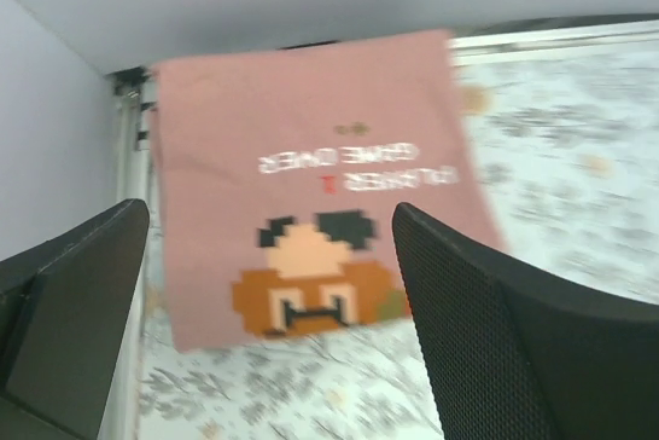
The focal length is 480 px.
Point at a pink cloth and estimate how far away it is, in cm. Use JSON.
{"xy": [292, 150], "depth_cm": 34.7}
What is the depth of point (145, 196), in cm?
42.8
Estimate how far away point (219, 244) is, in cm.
33.2
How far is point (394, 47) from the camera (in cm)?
37.1
